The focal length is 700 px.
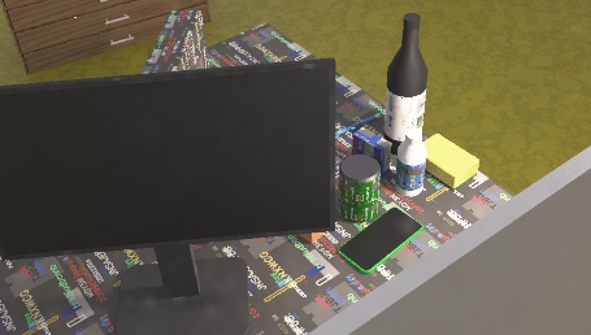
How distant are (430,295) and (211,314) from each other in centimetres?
61.3

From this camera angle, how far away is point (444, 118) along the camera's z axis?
107.95 inches

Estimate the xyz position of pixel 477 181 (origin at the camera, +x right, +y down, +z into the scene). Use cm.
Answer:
(35.2, 2.6, 137.2)

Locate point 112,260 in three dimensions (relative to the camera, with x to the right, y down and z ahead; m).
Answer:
(-0.328, 0.167, 1.259)

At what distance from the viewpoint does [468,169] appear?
134.4 centimetres

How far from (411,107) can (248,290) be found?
46.7cm

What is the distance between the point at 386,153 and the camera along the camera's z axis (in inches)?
53.19

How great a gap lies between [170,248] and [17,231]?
227 mm

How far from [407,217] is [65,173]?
62.6 centimetres

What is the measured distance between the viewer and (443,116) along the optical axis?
2754mm

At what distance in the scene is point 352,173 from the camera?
4.073ft

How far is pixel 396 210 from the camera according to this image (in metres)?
1.311

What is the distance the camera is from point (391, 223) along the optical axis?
1287mm

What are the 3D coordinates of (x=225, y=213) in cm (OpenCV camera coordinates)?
(-10.4, 6.8, 104.1)

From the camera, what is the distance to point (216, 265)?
48.39 inches

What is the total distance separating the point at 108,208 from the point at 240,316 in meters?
0.292

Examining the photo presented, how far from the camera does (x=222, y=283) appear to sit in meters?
1.200
